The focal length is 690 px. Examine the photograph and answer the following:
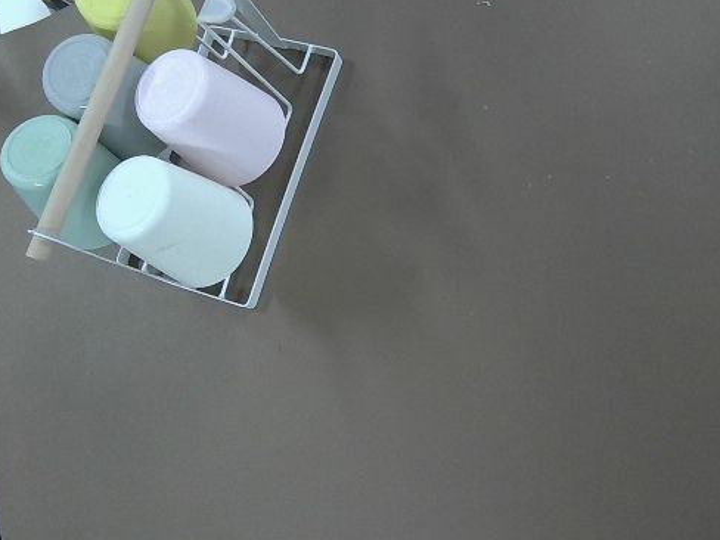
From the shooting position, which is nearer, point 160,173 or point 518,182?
point 160,173

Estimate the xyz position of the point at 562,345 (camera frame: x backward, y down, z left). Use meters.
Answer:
(-0.492, 0.054, -0.145)

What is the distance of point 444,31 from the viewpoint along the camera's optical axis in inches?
22.14

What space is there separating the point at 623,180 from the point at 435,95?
0.16m

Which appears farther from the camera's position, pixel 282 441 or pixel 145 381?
pixel 145 381

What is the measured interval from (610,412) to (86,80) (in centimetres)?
41.9

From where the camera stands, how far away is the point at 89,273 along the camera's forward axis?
24.16 inches

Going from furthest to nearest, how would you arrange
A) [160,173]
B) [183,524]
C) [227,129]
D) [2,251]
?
[2,251] → [183,524] → [227,129] → [160,173]

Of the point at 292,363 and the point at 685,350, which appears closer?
the point at 685,350

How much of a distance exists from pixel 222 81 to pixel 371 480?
30.2 centimetres

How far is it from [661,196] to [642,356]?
116 mm

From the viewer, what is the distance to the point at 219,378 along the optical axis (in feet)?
1.84

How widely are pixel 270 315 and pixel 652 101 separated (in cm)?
33.7

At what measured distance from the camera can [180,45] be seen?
0.52m

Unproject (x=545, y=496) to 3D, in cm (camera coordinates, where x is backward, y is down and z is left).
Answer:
(-47.8, 15.6, -12.8)

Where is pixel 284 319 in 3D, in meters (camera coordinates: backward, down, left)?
(-0.555, 0.040, 0.061)

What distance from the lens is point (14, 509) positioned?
590mm

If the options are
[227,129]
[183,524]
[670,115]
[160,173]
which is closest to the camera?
[160,173]

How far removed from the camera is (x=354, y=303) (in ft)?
1.77

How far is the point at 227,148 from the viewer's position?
1.497 feet

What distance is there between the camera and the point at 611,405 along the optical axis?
47.7 centimetres

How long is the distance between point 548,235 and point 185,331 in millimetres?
304

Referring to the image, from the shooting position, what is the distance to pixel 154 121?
431 mm
